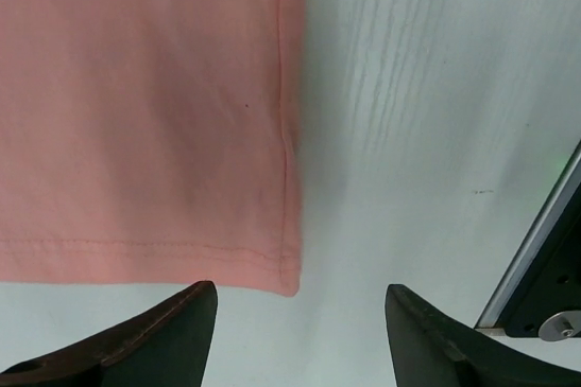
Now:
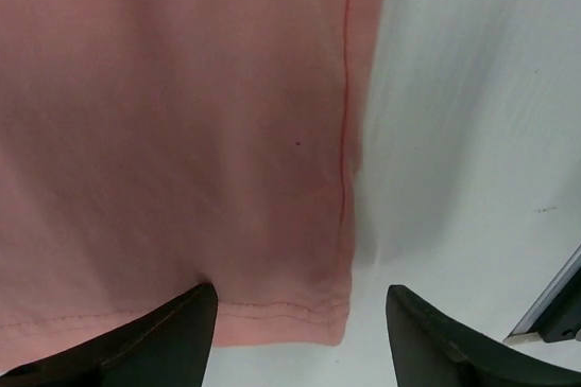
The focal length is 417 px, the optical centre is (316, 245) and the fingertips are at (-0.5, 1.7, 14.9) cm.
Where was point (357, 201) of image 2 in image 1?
[301, 162]
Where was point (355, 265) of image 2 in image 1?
[303, 220]
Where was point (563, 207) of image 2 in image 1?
[500, 190]
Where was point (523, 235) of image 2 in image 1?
[465, 215]
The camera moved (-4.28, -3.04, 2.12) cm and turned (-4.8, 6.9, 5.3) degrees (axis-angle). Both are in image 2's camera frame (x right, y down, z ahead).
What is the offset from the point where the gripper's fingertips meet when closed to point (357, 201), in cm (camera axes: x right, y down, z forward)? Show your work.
Same point in image 1: (301, 162)
Lens distortion: small
Without the rotation = (301, 162) rotated by (4.8, -6.9, -5.3) degrees = (240, 128)
Parallax in x = 240 − 357 = -117 px
Pixels from centre = 240 − 316 = -76 px
Depth = (focal length × move right − pixels from centre × move ahead) ÷ parallax = (417 × (-4.28) − (-76) × 2.12) ÷ (-117) = (-1784.76 − (-161.12)) ÷ (-117) = -1623.64 ÷ (-117) = 13.9 cm
Right of the camera = (x − centre x) × depth ÷ focal length = (357 − 316) × 13.9 ÷ 417 = 1.4 cm
Down from the camera = (y − centre y) × depth ÷ focal length = (201 − 245) × 13.9 ÷ 417 = -1.5 cm
Offset = (right, down, depth) − fingertips = (1.4, -1.5, 13.9) − (-0.5, 1.7, 14.9) = (1.9, -3.2, -1.0) cm
Would the fingertips close on that exact spot? no
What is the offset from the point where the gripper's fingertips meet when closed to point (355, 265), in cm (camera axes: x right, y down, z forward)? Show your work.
Same point in image 1: (303, 220)
Lens distortion: small
Without the rotation = (303, 220) rotated by (4.8, -6.9, -5.3) degrees = (248, 188)
Parallax in x = 248 − 355 = -107 px
Pixels from centre = 248 − 316 = -68 px
Depth = (focal length × move right − pixels from centre × move ahead) ÷ parallax = (417 × (-4.28) − (-68) × 2.12) ÷ (-107) = (-1784.76 − (-144.16)) ÷ (-107) = -1640.6 ÷ (-107) = 15.3 cm
Right of the camera = (x − centre x) × depth ÷ focal length = (355 − 316) × 15.3 ÷ 417 = 1.4 cm
Down from the camera = (y − centre y) × depth ÷ focal length = (265 − 245) × 15.3 ÷ 417 = 0.7 cm
Offset = (right, down, depth) − fingertips = (1.4, 0.7, 15.3) − (-0.5, 1.7, 14.9) = (1.9, -1.0, 0.4) cm
Would the fingertips close on that exact spot? maybe
